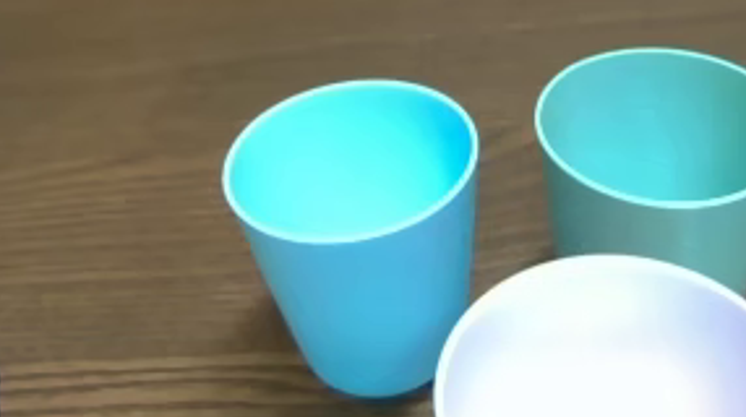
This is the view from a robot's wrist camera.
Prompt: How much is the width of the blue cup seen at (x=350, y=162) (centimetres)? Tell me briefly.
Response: The estimated width of the blue cup seen at (x=350, y=162) is 6.7 centimetres.

